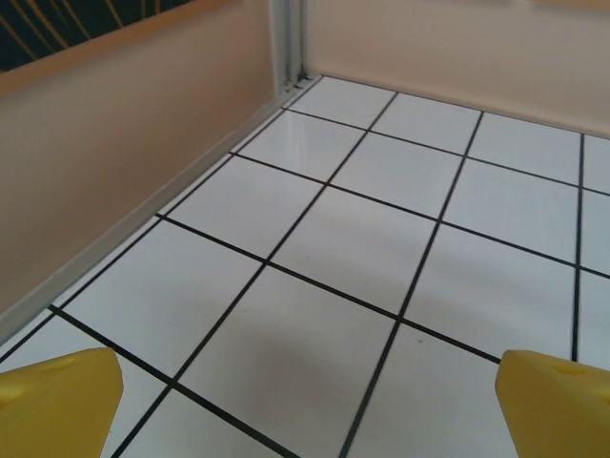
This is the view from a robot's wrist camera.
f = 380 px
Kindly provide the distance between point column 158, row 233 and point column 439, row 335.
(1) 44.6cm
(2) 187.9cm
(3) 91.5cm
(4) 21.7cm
(4)
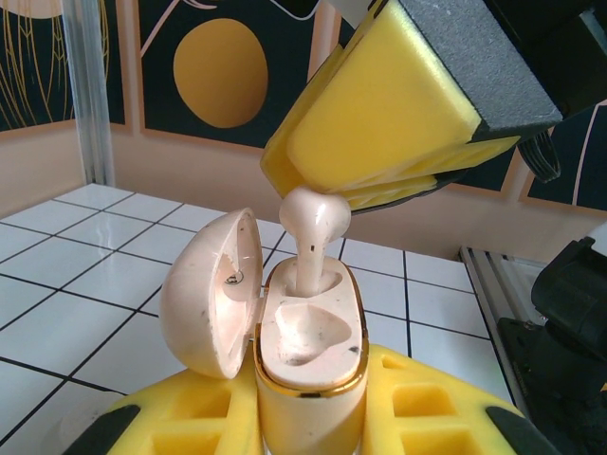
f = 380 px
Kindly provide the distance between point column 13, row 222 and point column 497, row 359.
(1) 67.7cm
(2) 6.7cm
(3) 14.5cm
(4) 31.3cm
(1)
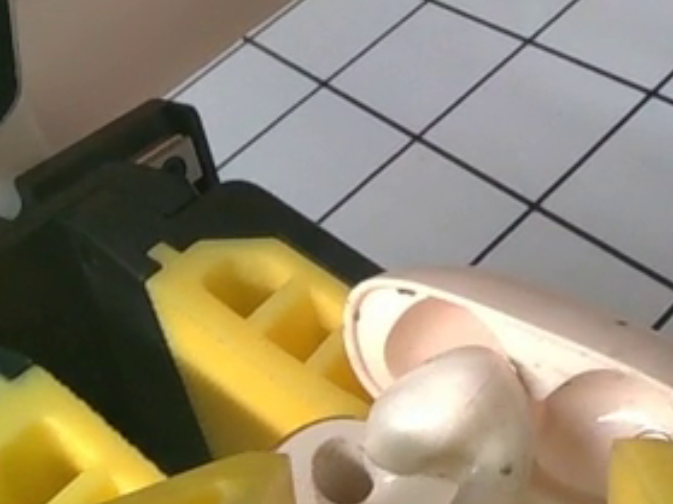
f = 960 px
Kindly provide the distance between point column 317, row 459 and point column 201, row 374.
2.9cm
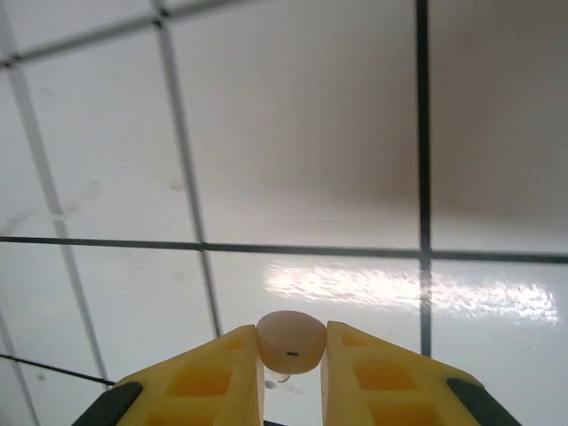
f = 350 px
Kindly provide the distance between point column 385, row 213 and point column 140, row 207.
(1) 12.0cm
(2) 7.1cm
(1)
